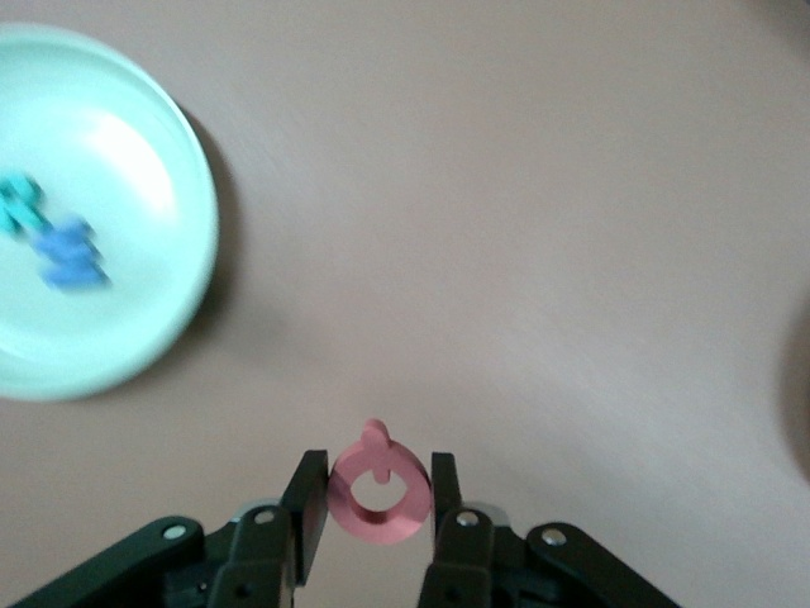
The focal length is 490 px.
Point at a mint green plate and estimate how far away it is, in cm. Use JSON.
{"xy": [91, 127], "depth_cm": 28.6}
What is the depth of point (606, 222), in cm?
30.5
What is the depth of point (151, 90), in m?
0.27
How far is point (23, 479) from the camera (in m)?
0.30
